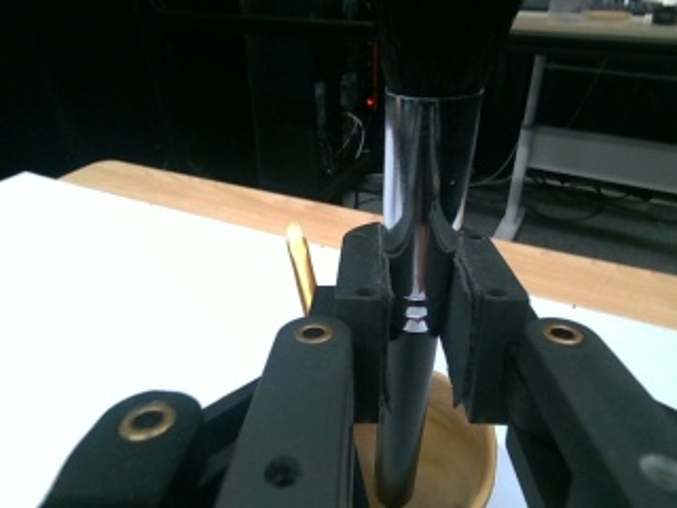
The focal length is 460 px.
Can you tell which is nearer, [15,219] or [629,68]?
[15,219]

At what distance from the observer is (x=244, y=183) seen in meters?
1.576

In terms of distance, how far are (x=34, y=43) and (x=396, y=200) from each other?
1444 millimetres

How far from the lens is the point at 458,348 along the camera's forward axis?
0.283ft

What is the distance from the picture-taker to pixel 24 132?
1.231 metres

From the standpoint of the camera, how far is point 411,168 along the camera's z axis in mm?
81

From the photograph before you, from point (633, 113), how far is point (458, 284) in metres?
1.539

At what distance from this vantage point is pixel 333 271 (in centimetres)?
36.3

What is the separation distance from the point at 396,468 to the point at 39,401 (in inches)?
9.40

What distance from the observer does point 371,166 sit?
1.909m

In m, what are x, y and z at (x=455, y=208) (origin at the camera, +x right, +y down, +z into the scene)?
(0.023, -0.009, 0.086)

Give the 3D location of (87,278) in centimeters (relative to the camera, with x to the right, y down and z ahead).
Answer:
(-19.6, 1.9, 37.8)

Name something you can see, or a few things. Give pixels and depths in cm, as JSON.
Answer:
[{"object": "make-up brush", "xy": [426, 212], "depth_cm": 8.5}, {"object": "tan cup", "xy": [451, 449], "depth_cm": 17.6}, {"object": "yellow pencil", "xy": [299, 265], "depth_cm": 17.5}]

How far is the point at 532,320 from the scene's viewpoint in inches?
2.91

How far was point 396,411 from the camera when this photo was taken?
0.115 m

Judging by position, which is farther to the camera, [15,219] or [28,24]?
[28,24]

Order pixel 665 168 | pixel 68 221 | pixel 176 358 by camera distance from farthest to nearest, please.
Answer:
pixel 665 168
pixel 68 221
pixel 176 358

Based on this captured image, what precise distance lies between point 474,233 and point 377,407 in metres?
0.044
